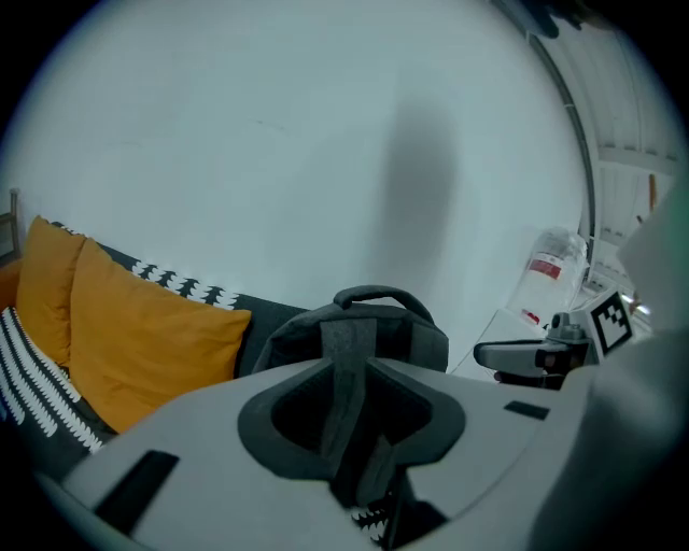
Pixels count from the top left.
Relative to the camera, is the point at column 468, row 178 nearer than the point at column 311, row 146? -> nope
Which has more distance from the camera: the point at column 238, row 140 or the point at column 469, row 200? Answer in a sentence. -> The farther one is the point at column 469, row 200.
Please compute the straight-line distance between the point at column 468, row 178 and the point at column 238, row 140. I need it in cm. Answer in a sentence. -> I get 58.1 cm.
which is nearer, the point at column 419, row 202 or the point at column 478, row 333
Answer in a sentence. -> The point at column 419, row 202 is the nearer one.
